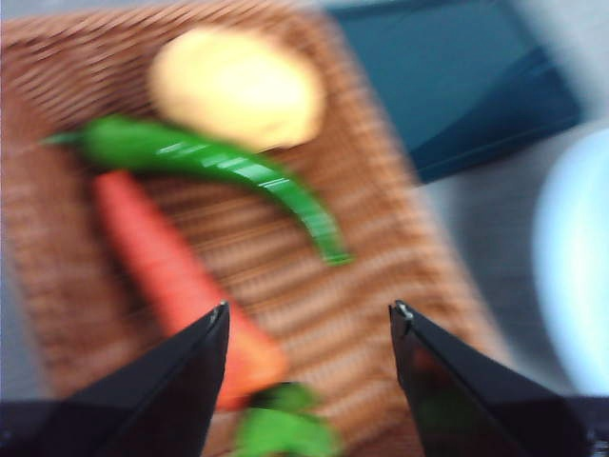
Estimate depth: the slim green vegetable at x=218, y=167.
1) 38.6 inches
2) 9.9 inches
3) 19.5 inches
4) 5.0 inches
2
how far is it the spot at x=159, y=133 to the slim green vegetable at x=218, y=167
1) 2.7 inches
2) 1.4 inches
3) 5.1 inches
2
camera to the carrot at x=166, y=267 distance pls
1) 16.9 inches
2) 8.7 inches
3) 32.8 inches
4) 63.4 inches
2
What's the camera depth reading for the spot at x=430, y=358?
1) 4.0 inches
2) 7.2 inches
1
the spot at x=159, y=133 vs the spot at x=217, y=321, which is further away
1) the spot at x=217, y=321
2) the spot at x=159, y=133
2
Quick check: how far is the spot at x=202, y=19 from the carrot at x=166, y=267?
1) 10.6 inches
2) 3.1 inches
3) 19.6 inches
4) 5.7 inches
4
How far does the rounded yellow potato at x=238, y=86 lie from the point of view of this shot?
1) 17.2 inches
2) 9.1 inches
2
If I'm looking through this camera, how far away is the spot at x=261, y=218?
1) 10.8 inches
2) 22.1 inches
1
